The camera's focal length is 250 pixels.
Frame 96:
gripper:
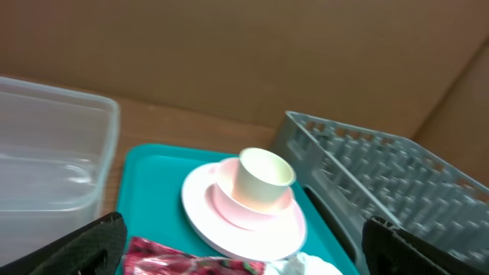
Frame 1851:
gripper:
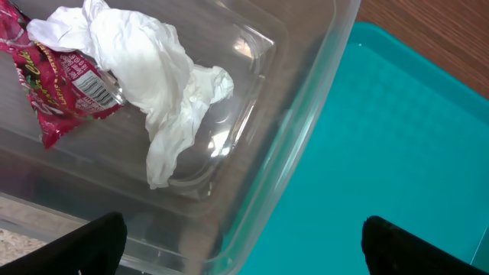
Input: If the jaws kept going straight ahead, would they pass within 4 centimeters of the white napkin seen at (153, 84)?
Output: No.
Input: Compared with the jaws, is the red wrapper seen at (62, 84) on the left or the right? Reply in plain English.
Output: It's left for the red wrapper seen at (62, 84).
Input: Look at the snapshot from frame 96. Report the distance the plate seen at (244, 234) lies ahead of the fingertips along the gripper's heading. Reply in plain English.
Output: 16.3 centimeters or so.
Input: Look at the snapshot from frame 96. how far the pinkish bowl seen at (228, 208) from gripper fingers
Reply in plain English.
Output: Looks like 23.1 centimeters.
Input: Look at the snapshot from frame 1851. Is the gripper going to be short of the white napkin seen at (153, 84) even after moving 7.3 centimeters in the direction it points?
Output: Yes.
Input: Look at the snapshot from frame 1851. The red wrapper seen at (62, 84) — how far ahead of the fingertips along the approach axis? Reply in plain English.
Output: The red wrapper seen at (62, 84): 9.5 centimeters.
